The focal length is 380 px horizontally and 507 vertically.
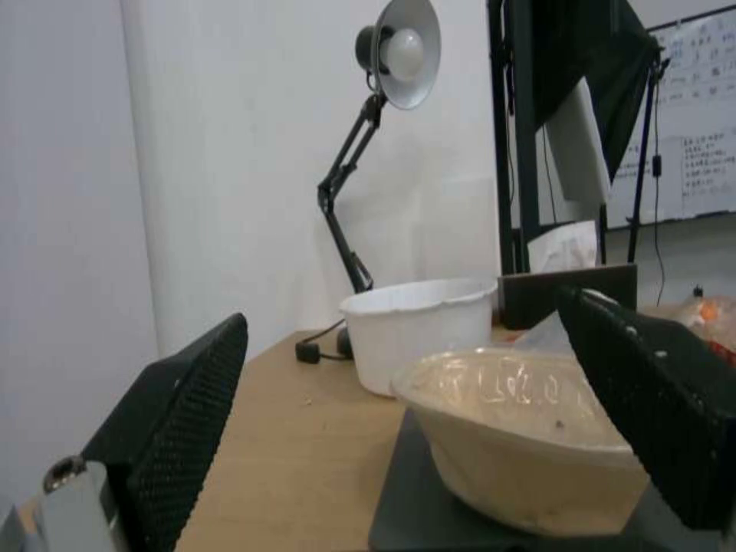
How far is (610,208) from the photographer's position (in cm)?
230.9

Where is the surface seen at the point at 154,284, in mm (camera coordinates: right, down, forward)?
(-576, 7, 1008)

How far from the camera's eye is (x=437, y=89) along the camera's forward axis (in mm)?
799

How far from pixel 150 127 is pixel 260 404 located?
74.0cm

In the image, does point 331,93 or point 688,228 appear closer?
point 331,93

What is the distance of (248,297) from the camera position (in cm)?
94.9

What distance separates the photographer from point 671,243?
245.9 centimetres

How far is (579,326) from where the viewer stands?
10.3 centimetres

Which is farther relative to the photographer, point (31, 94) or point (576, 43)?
point (576, 43)

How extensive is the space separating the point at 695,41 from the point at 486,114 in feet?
7.412

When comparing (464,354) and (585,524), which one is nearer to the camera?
(585,524)

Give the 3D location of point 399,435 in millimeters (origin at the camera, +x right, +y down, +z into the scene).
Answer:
(34, 120, 388)

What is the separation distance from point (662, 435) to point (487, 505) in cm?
19.4

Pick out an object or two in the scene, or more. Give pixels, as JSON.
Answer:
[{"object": "beige pulp bowl", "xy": [521, 428]}]

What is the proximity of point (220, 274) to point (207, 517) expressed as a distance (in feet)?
2.353

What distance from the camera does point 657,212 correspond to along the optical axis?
223.7cm

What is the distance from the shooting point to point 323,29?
847 millimetres

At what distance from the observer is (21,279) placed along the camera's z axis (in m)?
0.681
